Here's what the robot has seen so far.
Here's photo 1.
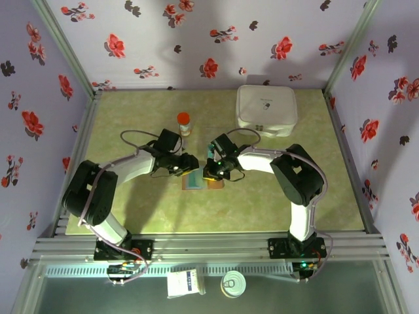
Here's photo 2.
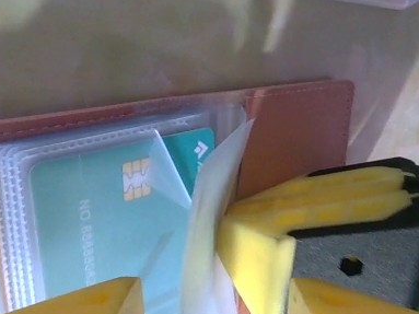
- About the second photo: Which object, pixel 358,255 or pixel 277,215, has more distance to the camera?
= pixel 277,215
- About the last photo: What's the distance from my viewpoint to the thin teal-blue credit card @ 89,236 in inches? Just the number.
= 4.5
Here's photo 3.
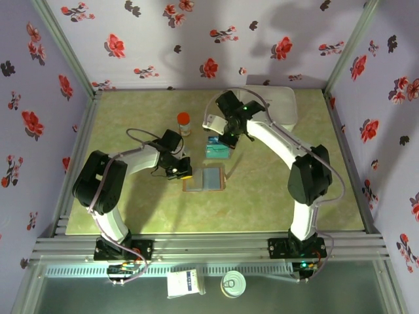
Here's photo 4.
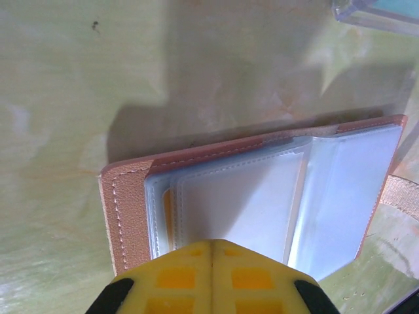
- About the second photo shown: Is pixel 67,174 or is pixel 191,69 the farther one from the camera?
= pixel 191,69
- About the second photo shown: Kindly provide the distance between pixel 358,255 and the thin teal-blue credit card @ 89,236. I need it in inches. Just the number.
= 2.8
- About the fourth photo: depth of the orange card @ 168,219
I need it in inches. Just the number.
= 3.3
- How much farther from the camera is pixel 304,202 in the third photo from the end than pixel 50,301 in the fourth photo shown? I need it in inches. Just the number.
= 2.3
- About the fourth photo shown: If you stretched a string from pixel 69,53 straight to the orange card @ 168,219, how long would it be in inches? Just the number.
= 2.2
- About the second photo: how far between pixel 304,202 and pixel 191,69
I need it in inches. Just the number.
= 2.2
